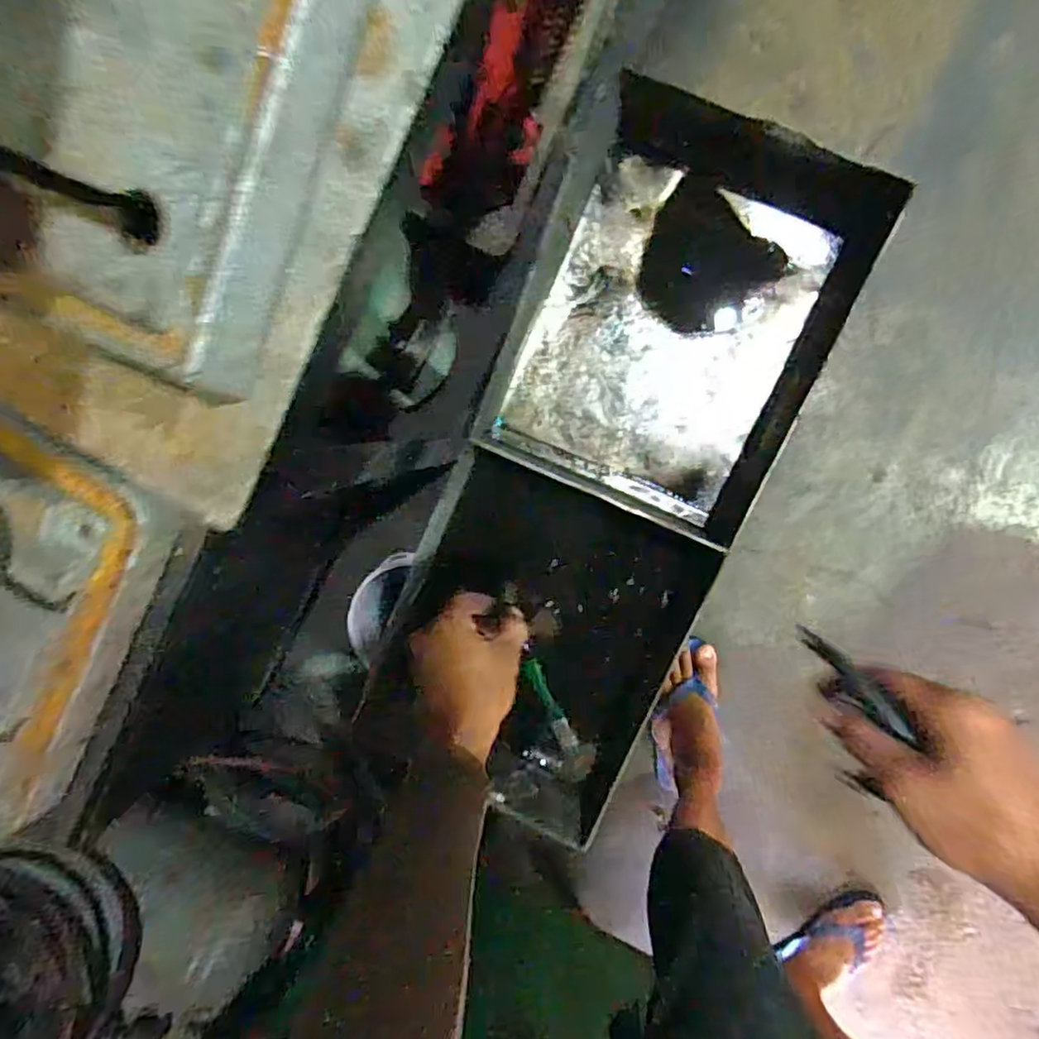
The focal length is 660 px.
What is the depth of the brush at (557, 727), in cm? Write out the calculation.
Opposite edges: (532, 657), (579, 782)
Real span across the view ≈ 14.9 cm
Span in pixels = √((579 - 532)² + (782 - 657)²) = 134 px
Distance from the camera = focal length · real span / span in pixels = 660 · 14.9 / 134 = 73.4 cm
